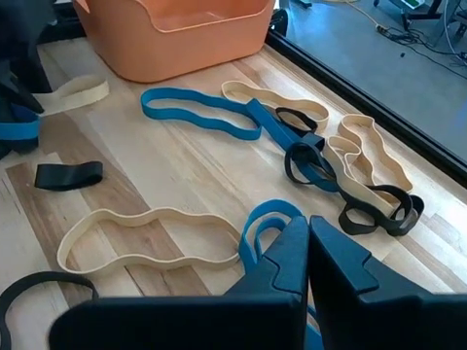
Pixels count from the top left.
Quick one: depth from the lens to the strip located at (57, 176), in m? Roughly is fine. It's roughly 0.29 m from the lens.
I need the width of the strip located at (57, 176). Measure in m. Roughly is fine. 0.02 m
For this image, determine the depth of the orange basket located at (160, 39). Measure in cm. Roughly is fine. Roughly 38 cm from the viewpoint.
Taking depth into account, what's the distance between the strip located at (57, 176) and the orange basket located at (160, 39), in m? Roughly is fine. roughly 0.20 m
